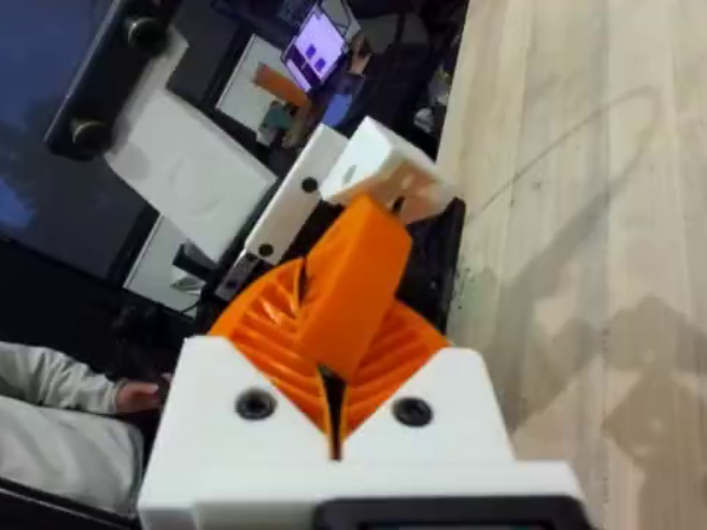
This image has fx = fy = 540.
So how far is pixel (x=382, y=55) from pixel (x=283, y=452), in cm?
98.4 cm

Depth of pixel (x=318, y=370) from the viewer, in cm?
15.6 cm

Find the distance between pixel (x=177, y=452) and the camera. Report lengths in cm.
12.3 cm

please estimate depth for pixel (x=361, y=75)
Report lengths in cm.
106.3 cm

Guess how far pixel (x=283, y=452) is from the lens. Report lengths in cm.
12.5 cm

What is the distance between the camera and pixel (x=176, y=440), in cm?
12.6 cm

Estimate the distance between the camera and pixel (x=283, y=125). Report lengths in cm.
217.9 cm

I want to know how far pixel (x=382, y=55) is from the camera. Report lengths in cm.
100.4 cm

